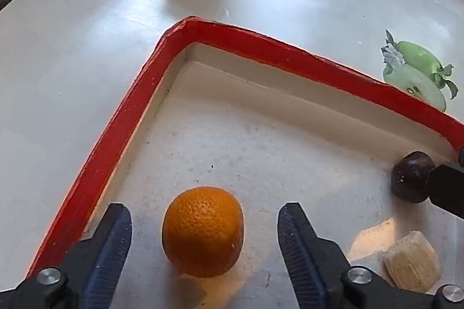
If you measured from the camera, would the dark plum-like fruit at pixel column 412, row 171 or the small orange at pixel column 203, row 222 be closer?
The small orange.
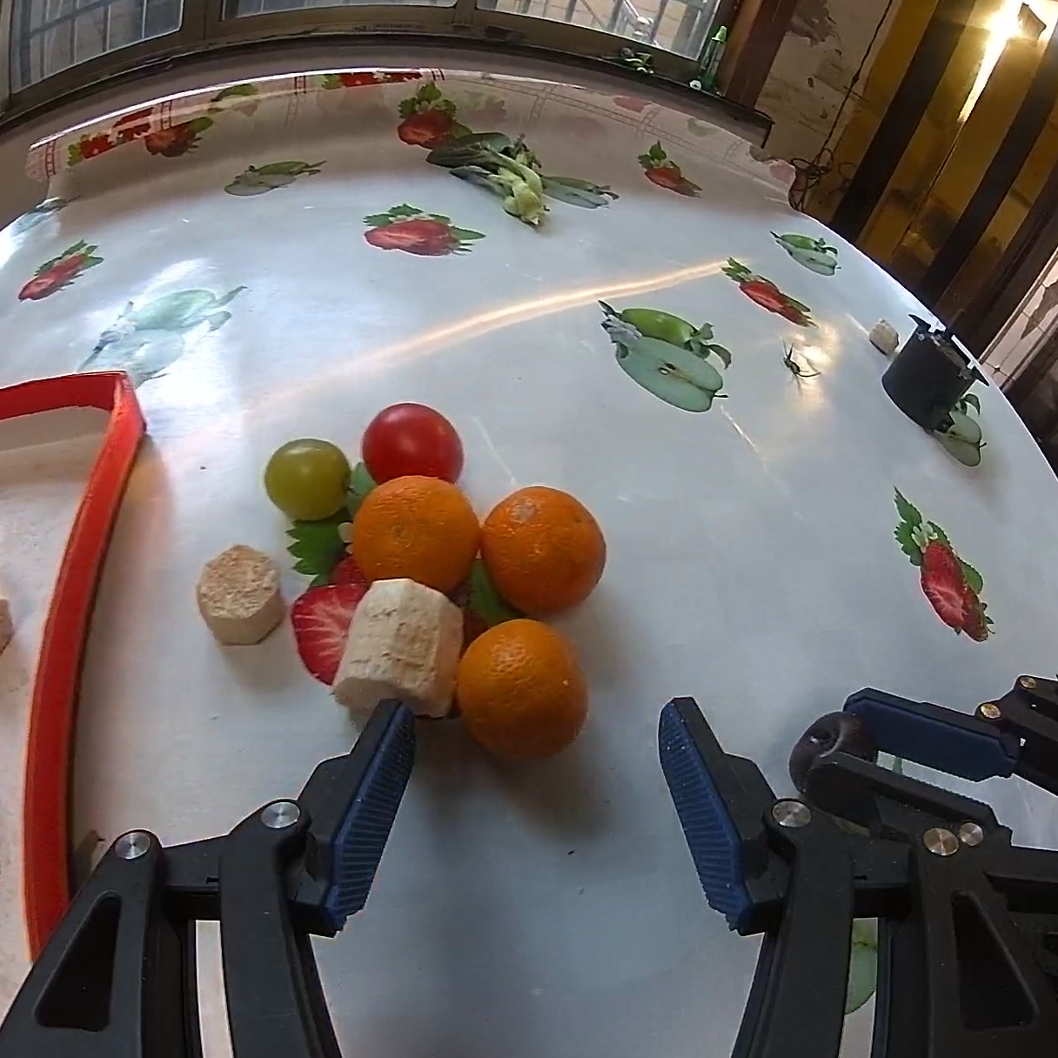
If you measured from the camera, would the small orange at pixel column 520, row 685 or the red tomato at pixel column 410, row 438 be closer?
The small orange.
